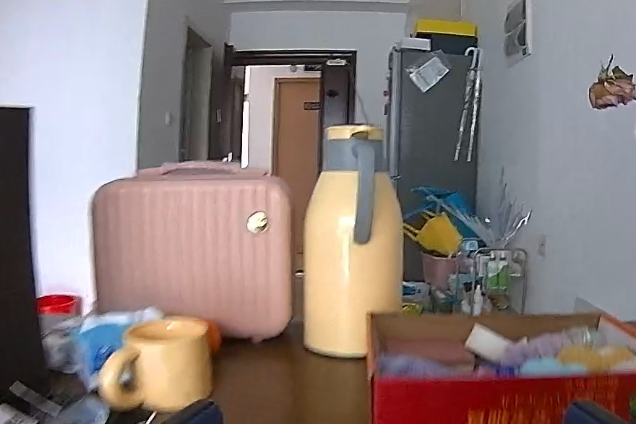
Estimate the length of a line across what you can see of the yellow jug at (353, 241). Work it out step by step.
Real size ≈ 13.6 cm
Opposite edges: (303, 240), (402, 242)
Size in the image = √((402 - 303)² + (242 - 240)²) = 99 px
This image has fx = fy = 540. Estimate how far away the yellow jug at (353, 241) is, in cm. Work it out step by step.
Distance = focal length × real size / size in the image = 540 × 13.6 / 99 = 74.2 cm
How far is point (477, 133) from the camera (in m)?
3.33
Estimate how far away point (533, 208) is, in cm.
237.2
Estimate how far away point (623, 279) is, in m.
1.55
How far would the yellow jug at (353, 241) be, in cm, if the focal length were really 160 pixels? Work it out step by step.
Distance = focal length × real size / size in the image = 160 × 13.6 / 99 = 22.0 cm
